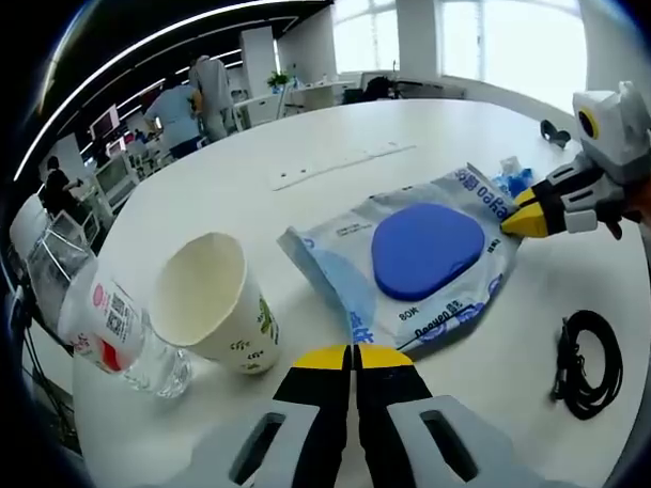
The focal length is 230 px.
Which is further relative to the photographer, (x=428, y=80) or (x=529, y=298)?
(x=428, y=80)

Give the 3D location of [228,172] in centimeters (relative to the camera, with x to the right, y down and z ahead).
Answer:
(-20.9, -15.2, 43.4)

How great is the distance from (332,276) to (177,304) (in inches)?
4.13

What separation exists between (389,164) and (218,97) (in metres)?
2.383

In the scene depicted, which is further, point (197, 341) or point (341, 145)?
point (341, 145)

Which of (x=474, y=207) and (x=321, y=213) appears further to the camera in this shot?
(x=321, y=213)

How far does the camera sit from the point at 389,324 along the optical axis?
0.440 feet

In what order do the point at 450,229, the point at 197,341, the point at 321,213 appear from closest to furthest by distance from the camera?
the point at 197,341, the point at 450,229, the point at 321,213

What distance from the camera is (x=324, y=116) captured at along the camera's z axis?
27.63 inches

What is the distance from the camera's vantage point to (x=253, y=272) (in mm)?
214

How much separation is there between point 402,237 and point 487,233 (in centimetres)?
8.8

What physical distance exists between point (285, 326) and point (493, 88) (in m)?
2.573

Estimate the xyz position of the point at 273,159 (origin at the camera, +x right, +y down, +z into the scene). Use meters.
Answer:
(-0.109, -0.173, 0.435)

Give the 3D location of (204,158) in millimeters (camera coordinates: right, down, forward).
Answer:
(-371, -258, 583)

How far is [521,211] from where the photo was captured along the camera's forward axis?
0.143 meters

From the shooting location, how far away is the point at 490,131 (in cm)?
49.8

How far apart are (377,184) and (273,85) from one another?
3473mm

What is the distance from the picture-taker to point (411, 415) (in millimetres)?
50

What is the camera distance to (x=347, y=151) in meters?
0.409

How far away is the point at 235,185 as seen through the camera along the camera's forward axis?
376mm

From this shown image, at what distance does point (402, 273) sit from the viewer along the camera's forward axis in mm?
150

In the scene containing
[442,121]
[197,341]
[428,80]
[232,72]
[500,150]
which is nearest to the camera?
[197,341]

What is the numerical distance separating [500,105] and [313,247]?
2.478 m
